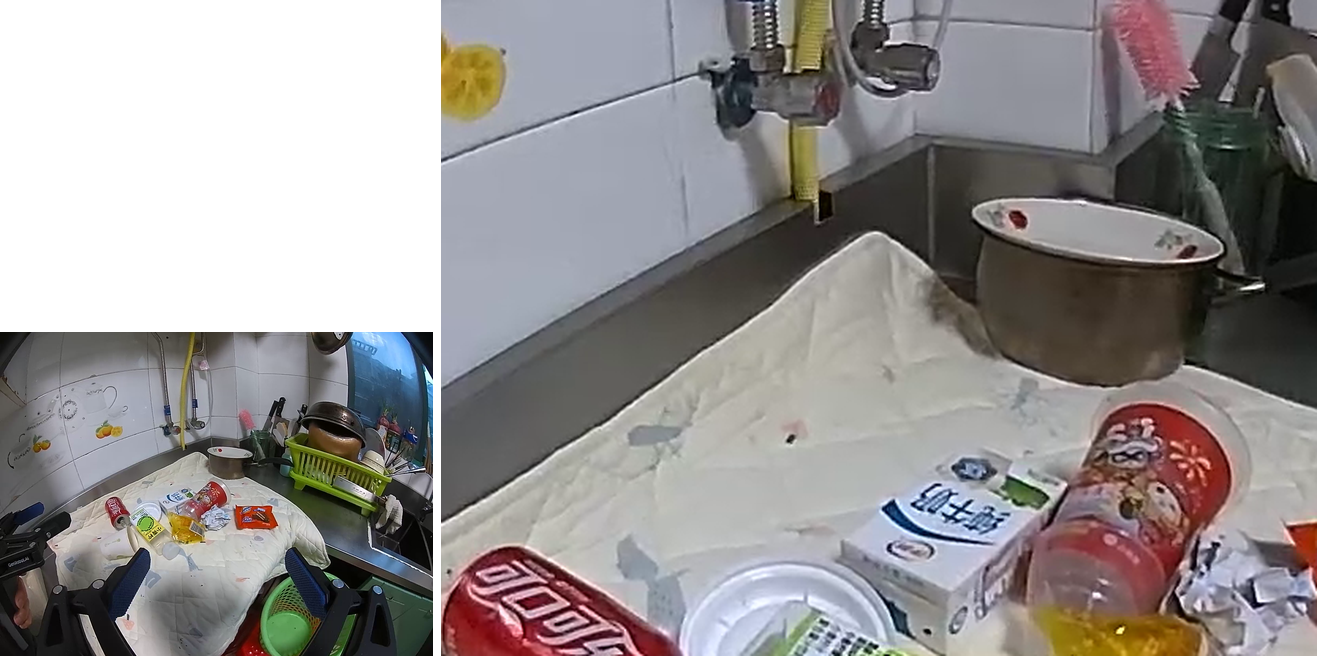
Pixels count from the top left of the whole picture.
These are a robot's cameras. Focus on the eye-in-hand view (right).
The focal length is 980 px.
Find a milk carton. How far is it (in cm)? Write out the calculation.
Location: (941, 544)
Edge pixels: (912, 486), (1008, 584)
Size in pixels = sqrt((1008 - 912)**2 + (584 - 486)**2) = 137 px
Real size ~ 6.8 cm
Depth = focal length * real size / size in pixels = 980 * 6.8 / 137 = 48.6 cm
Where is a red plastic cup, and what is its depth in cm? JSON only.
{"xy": [1155, 465], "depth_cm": 45.8}
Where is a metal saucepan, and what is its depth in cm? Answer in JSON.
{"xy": [1090, 291], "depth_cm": 63.9}
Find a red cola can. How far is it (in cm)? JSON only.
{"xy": [564, 638], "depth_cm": 36.8}
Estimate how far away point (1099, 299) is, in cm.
64.1
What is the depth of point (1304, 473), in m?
0.570
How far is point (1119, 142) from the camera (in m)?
0.792
